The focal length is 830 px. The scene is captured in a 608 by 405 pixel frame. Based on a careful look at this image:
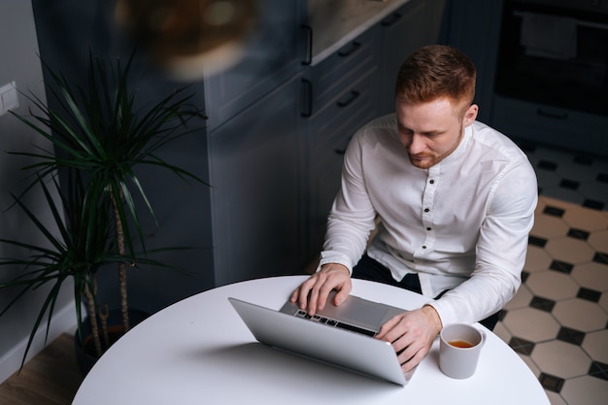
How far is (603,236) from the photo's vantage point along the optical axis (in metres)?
3.79

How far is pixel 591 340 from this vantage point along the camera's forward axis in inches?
126

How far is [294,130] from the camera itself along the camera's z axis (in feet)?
10.2

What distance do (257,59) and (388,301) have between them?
1117 mm

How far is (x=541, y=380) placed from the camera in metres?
2.99

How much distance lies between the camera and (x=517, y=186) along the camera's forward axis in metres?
2.17

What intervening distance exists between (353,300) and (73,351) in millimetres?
1534

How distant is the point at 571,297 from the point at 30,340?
2153mm

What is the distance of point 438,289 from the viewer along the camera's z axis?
7.91ft

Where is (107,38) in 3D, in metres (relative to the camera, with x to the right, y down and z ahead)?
(-0.63, -0.52, 2.63)

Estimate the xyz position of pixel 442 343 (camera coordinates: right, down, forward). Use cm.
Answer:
(30, 30, 177)

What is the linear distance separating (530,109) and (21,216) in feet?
8.84

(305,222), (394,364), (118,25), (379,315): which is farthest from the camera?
(305,222)

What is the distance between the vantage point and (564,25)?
13.2 feet

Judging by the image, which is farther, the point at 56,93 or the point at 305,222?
the point at 305,222

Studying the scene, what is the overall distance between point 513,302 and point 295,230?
944 millimetres

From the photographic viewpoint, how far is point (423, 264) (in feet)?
8.00

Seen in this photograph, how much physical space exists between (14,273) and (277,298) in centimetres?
131

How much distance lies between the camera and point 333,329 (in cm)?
157

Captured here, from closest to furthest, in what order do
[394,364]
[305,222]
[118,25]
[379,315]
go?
[394,364]
[379,315]
[118,25]
[305,222]

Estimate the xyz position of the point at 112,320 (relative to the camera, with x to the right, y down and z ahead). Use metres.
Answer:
(-0.69, 0.42, 2.97)

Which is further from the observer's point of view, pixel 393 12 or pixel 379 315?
pixel 393 12

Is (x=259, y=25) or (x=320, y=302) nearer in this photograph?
(x=320, y=302)
